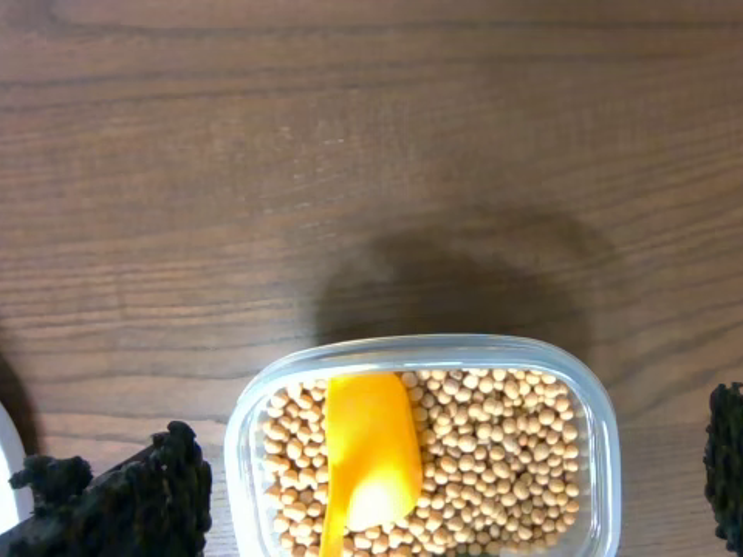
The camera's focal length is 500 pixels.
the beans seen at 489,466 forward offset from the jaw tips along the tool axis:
0.097 m
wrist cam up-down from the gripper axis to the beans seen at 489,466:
down: 0.100 m
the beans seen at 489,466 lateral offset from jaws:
right: 0.023 m
